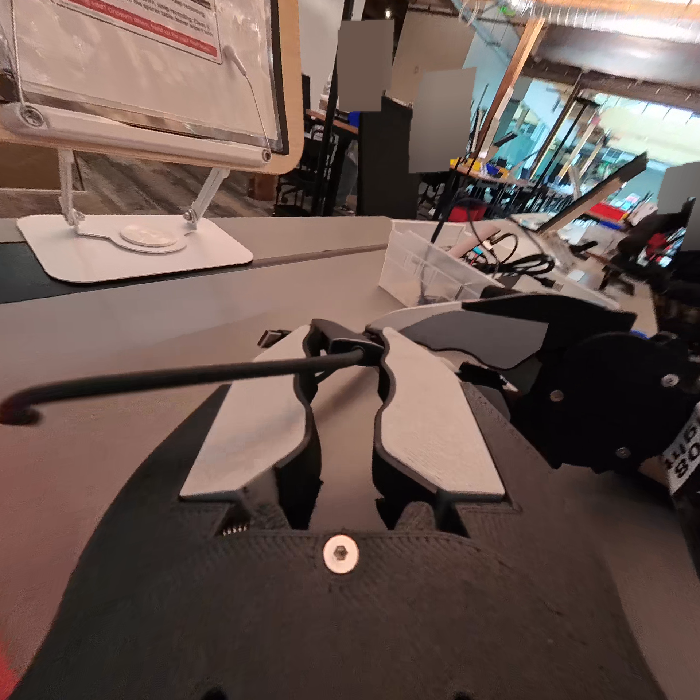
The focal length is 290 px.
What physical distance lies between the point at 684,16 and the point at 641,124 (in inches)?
58.20

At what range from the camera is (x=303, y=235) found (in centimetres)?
57.1

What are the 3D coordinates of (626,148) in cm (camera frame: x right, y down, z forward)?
(463.4, -338.6, 492.7)

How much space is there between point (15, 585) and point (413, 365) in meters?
0.203

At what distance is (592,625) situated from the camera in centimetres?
4.5

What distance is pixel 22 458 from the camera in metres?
0.170

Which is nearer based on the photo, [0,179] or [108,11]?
[108,11]

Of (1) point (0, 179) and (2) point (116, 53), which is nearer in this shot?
(2) point (116, 53)

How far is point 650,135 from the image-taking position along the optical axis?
4.686 metres

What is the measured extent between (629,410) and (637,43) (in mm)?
6921

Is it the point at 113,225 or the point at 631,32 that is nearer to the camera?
the point at 113,225

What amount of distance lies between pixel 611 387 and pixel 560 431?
0.032m

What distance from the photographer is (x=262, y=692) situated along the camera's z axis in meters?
0.037

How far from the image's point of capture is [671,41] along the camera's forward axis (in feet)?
12.620

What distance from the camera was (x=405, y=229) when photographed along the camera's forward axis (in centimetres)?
45.4

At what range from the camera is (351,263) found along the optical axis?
1.732 ft

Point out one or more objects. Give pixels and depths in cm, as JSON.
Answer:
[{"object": "grey table", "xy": [189, 303], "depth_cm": 31.9}]

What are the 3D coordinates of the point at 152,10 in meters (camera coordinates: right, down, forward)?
(-0.164, -0.282, 0.244)
